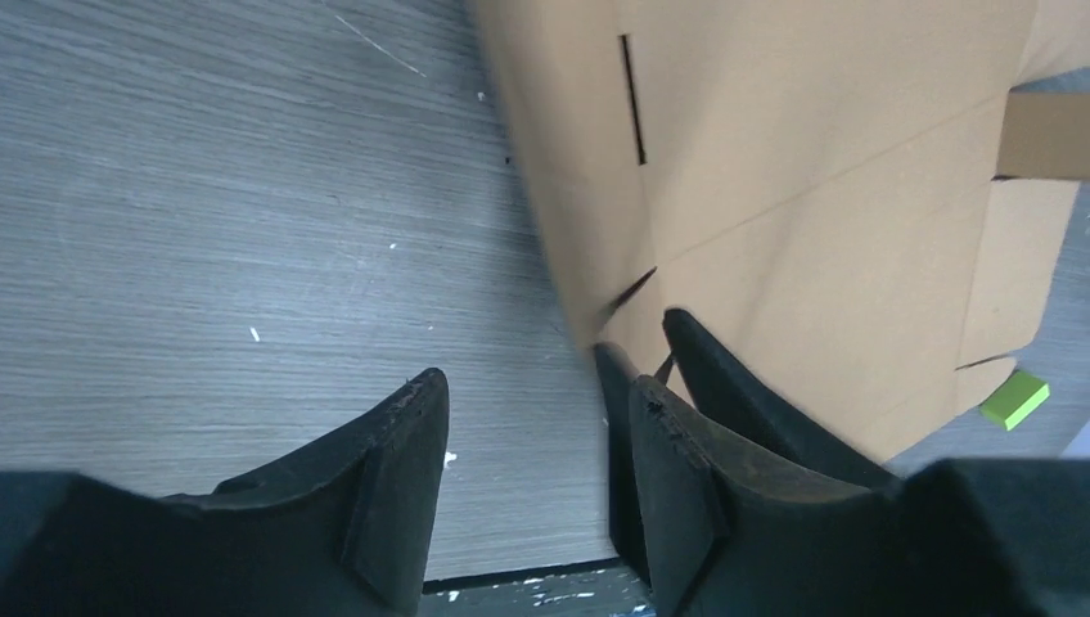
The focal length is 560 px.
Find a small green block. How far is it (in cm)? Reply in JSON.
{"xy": [1019, 395], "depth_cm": 50.7}
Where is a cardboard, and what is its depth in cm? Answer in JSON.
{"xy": [755, 138], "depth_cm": 28.5}
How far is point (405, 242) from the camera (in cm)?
24.2
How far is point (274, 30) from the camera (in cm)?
19.0
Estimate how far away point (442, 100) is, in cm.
22.1
